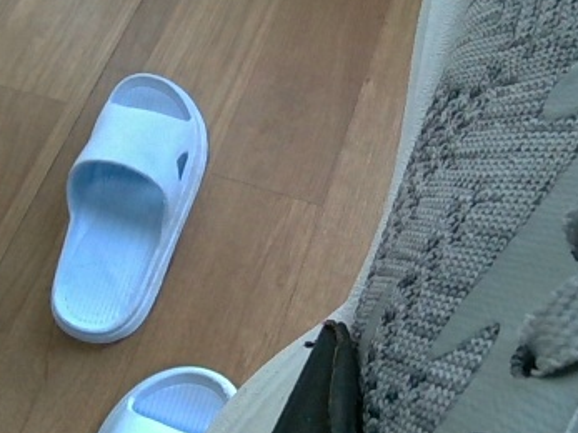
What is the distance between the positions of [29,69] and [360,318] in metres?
0.633

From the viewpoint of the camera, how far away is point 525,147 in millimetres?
84

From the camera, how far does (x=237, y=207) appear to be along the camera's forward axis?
0.577 meters

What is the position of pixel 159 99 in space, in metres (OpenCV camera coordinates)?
(-0.111, -0.101, 0.567)

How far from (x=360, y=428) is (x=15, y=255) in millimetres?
545

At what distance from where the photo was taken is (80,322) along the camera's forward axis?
0.521 m

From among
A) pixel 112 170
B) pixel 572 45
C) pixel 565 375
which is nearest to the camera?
pixel 565 375

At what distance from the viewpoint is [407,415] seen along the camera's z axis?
7.6cm

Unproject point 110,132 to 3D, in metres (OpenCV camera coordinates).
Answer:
(-0.145, -0.068, 0.539)

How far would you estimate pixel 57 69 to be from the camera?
647mm

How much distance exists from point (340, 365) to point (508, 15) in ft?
0.193

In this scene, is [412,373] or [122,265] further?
[122,265]

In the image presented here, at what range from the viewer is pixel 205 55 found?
643mm

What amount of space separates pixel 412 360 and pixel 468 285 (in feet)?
0.037

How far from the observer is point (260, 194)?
581 mm

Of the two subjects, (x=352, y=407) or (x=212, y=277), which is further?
(x=212, y=277)

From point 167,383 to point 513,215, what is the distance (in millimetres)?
453

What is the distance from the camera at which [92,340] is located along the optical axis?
526mm

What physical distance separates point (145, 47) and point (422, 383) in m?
0.622

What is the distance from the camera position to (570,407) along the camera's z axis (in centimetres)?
6.2

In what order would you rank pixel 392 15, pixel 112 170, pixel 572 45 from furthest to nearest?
1. pixel 392 15
2. pixel 112 170
3. pixel 572 45

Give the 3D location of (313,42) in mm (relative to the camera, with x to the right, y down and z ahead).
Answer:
(25, -171, 648)

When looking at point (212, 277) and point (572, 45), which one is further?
point (212, 277)
